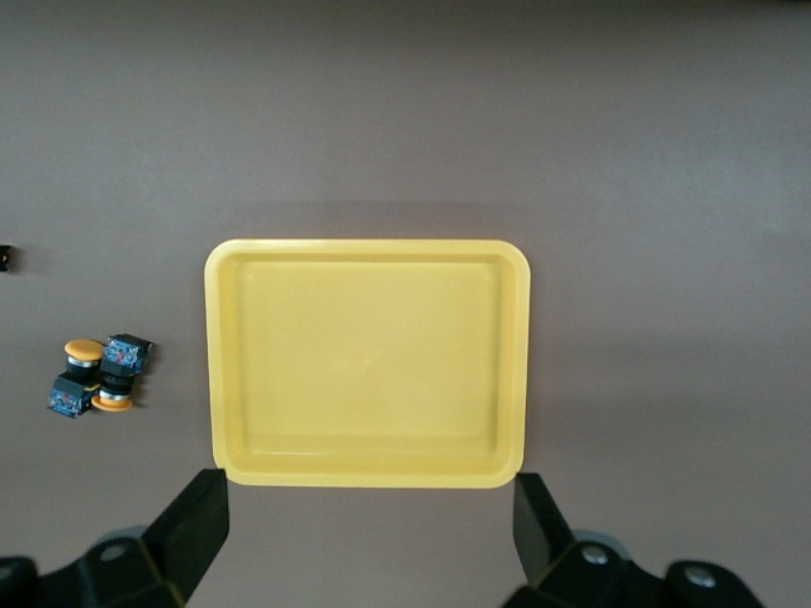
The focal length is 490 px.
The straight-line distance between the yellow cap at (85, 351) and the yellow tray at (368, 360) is 11.9 inches.
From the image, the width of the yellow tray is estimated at 13.1 inches.
